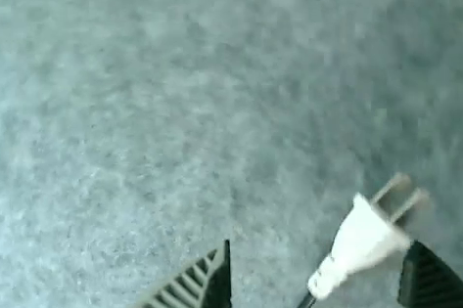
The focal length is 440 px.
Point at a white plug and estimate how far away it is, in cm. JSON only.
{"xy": [369, 235], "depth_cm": 15.3}
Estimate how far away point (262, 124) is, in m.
0.162
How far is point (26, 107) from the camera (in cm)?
16.9
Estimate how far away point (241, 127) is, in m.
0.163
